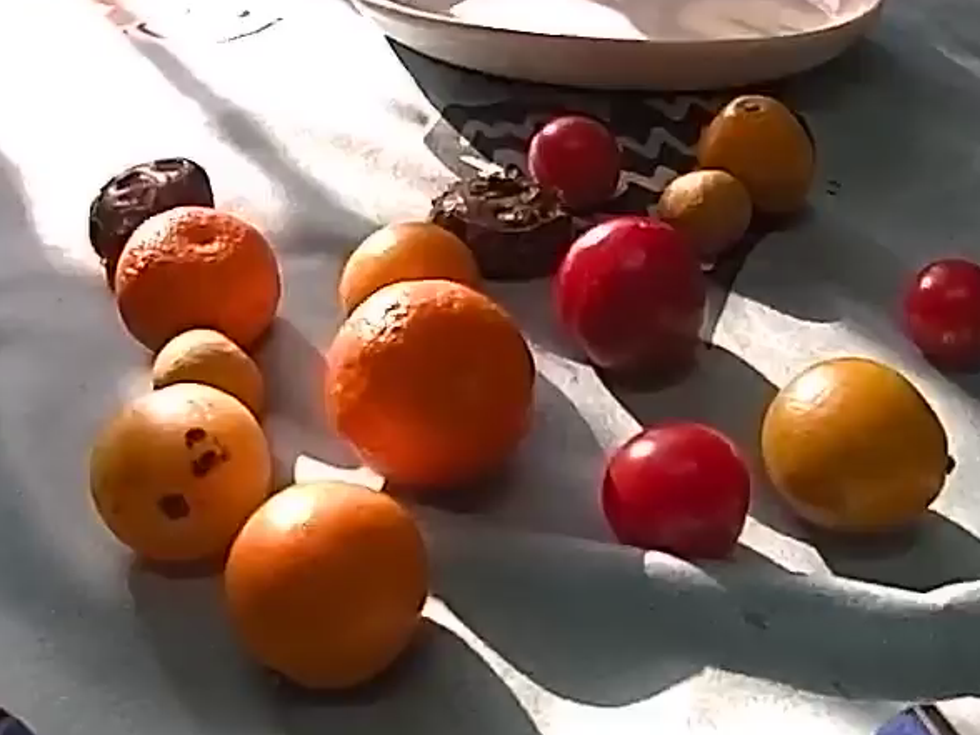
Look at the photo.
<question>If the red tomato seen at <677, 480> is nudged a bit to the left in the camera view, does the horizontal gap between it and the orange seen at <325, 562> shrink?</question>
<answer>yes</answer>
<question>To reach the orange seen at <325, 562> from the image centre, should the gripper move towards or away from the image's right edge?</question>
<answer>away from</answer>
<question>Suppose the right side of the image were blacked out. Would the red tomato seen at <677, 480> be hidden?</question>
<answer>yes</answer>
